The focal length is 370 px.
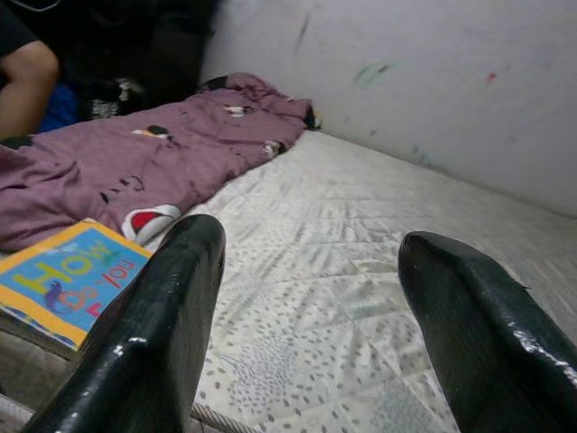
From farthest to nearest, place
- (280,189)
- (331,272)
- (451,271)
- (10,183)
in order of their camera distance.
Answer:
(280,189) > (331,272) > (10,183) > (451,271)

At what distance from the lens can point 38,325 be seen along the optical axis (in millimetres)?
353

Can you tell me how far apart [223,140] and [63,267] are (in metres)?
0.60

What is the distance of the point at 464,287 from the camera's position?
2.75 inches

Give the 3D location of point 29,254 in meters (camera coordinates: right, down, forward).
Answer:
(-0.300, 0.042, 0.417)

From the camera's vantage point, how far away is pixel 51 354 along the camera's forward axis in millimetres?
351

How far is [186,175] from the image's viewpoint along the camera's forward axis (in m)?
0.72

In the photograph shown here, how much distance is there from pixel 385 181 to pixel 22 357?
99.2 centimetres

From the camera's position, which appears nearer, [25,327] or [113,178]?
[25,327]

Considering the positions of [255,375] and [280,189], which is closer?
[255,375]

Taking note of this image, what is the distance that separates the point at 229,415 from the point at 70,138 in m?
0.68

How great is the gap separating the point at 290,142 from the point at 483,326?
114.4cm

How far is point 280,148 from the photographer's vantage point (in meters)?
1.10

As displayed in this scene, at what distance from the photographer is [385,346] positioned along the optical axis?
476 mm

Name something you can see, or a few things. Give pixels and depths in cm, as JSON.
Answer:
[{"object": "book", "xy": [68, 275], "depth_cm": 41.4}]

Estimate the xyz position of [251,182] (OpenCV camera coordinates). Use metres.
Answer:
(-0.092, -0.082, 0.846)

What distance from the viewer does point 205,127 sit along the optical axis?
1.04 metres

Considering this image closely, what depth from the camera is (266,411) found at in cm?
35.2
